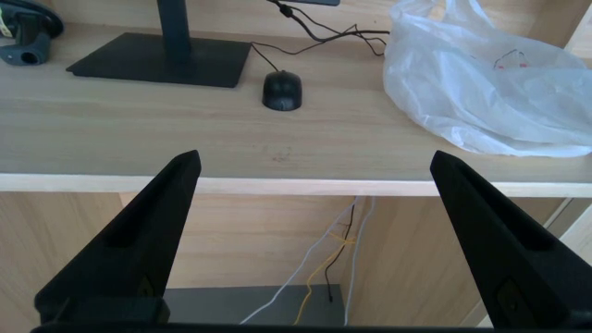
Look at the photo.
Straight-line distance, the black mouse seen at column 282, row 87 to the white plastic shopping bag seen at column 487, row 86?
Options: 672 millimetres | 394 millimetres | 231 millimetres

231 millimetres

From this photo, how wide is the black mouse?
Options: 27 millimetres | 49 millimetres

49 millimetres

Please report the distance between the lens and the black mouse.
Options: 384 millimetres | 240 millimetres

384 millimetres

